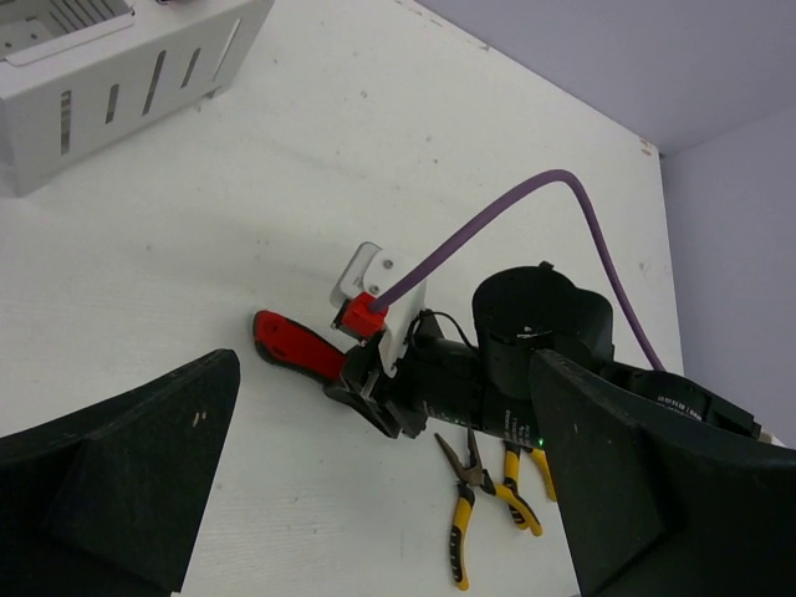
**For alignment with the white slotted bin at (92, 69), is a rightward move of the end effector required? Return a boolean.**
False

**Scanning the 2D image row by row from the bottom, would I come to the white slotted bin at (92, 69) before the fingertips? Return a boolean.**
False.

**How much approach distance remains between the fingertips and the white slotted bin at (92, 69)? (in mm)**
Roughly 177 mm.

